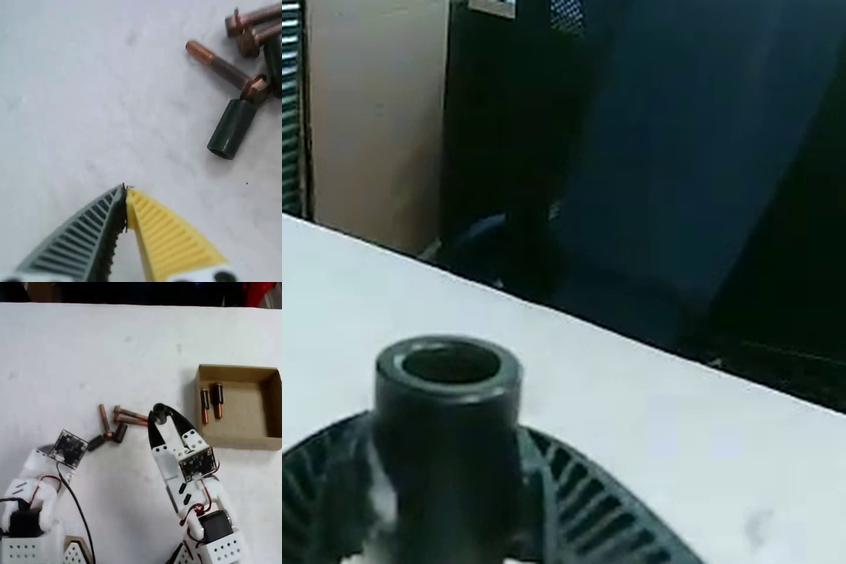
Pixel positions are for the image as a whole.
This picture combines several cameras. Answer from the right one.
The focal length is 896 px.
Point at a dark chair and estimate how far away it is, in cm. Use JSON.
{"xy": [693, 120], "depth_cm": 57.9}
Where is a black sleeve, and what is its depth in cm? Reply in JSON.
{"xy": [446, 489], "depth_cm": 12.1}
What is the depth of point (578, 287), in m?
0.65
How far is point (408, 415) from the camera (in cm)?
11.9
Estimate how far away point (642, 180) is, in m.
0.60
